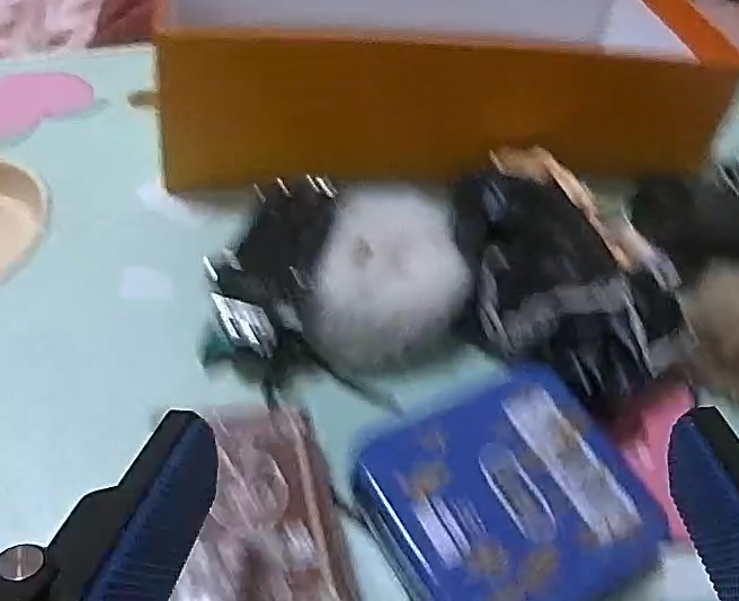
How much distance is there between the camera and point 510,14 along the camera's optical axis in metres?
0.35

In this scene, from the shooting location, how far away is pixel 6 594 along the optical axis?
0.07 metres

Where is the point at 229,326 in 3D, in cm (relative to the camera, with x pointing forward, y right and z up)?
(19.2, -3.9, -0.8)

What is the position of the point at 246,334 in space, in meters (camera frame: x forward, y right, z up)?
(0.193, -0.034, -0.010)

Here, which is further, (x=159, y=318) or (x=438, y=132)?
(x=438, y=132)

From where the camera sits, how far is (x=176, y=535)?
97 millimetres

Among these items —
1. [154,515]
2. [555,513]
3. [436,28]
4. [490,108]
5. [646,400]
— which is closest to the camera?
[154,515]

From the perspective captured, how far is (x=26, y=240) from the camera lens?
23.4 cm

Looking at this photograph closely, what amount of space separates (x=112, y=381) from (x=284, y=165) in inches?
4.10

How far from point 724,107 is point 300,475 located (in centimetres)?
23.6

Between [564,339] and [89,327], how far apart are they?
0.15 metres

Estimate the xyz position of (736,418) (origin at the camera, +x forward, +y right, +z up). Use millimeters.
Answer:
(208, 120, -42)

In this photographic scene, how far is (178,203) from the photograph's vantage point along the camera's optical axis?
254mm

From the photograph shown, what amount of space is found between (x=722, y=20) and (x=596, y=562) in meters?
1.07

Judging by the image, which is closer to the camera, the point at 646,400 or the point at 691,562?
the point at 691,562

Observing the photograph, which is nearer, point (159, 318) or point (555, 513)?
point (555, 513)

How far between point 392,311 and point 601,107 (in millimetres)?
128

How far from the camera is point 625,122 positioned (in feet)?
0.87

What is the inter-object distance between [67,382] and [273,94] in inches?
4.57

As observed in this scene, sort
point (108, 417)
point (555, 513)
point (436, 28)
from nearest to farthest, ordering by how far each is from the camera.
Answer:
point (555, 513) < point (108, 417) < point (436, 28)

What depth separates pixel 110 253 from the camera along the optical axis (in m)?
0.23

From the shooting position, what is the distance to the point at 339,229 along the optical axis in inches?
8.34

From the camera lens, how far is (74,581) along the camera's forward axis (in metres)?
0.07
